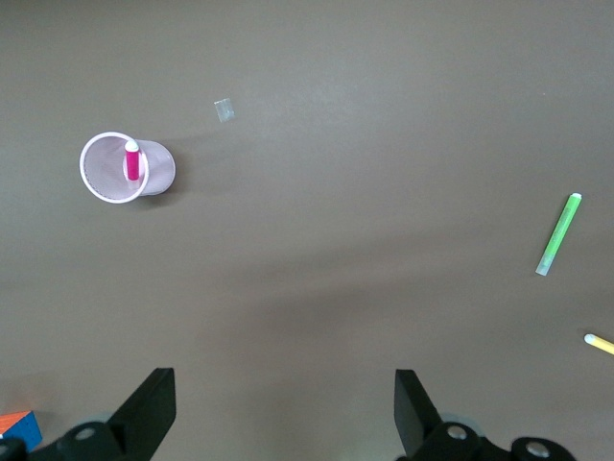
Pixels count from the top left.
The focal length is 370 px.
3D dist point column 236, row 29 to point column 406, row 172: 32.0 cm
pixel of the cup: column 161, row 170
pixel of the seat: no seat in view
